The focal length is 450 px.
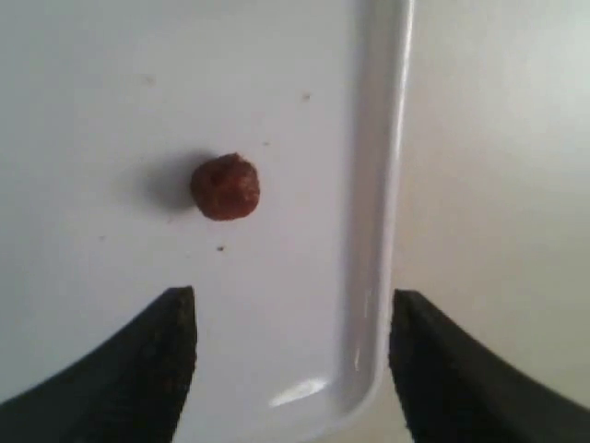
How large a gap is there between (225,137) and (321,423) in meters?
0.164

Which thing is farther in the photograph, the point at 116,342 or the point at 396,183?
the point at 396,183

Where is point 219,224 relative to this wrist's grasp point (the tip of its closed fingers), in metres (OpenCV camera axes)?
(-0.032, -0.022, 0.067)

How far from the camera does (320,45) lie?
17.8 cm

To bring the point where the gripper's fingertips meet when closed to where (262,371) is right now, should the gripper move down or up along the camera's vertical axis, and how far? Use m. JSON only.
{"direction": "down", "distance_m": 0.052}

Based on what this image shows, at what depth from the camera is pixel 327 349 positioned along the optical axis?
23.5cm

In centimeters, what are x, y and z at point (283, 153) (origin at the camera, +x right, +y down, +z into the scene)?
(-0.4, -2.0, 18.8)

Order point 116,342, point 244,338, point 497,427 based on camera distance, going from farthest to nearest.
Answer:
1. point 244,338
2. point 116,342
3. point 497,427

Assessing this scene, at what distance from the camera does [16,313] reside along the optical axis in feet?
0.547

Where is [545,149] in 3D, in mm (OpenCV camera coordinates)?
(138, -28, 252)

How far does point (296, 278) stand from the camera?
0.212 meters

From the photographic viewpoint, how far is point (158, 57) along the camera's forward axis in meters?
0.156

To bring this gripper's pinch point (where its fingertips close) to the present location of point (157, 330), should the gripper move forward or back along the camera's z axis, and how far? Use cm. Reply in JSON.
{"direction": "back", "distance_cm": 2.8}

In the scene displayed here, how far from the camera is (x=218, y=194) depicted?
0.163 metres

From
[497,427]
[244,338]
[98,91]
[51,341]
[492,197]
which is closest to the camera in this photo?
[497,427]

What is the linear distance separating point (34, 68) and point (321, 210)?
0.397 feet

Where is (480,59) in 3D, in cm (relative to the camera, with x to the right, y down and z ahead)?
(8.7, -6.6, 21.3)

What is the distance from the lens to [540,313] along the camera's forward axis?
0.302 metres

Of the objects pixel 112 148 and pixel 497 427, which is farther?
pixel 112 148

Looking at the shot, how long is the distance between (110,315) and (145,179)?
5.8 centimetres

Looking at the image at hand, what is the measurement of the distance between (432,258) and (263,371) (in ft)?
0.349

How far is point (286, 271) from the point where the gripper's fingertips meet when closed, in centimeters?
8.9

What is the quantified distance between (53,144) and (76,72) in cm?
2.5

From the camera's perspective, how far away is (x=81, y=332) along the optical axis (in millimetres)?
179

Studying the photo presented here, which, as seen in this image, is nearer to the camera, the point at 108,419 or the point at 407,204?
the point at 108,419

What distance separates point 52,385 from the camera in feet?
0.238

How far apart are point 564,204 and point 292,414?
19.9cm
